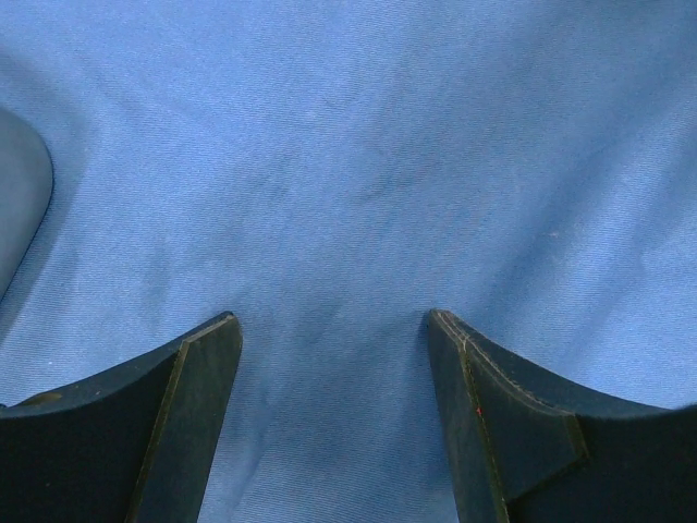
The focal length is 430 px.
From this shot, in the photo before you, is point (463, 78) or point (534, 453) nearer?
point (534, 453)

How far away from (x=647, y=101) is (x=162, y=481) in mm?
187

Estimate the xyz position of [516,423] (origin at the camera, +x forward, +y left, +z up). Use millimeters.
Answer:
(72, -28, -26)

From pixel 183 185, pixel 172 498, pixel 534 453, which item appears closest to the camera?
pixel 534 453

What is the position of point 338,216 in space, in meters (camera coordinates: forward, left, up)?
(0.147, 0.005, 0.017)

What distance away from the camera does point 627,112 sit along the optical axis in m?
0.149

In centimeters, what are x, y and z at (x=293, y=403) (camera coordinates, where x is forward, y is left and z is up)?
(14.7, 2.0, -4.7)

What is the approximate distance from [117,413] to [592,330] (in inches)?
5.85

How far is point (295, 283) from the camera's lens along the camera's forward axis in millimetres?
146

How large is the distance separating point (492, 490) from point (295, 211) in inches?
3.95

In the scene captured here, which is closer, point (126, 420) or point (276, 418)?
point (126, 420)

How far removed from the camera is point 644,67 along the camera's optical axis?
14.9 cm

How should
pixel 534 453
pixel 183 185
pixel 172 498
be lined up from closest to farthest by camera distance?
pixel 534 453 → pixel 172 498 → pixel 183 185

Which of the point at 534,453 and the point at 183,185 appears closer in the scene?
the point at 534,453

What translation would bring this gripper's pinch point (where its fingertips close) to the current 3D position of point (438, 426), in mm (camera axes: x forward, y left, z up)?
(0, -37, -37)

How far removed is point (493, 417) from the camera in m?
0.083

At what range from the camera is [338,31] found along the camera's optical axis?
0.476 ft

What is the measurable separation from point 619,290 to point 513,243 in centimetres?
4.2

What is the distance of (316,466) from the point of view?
0.486 feet

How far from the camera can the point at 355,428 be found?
0.486ft

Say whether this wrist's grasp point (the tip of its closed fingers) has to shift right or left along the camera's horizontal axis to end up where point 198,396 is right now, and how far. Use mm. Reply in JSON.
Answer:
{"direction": "left", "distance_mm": 32}

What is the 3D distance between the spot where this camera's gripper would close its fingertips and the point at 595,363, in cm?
9.5

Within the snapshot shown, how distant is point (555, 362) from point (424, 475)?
0.202 ft

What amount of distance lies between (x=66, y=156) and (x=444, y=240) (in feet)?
0.432

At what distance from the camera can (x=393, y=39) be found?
0.478 ft

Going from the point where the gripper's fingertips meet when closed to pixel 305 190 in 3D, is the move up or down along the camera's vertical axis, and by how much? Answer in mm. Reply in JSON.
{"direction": "up", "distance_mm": 45}

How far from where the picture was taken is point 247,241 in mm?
146
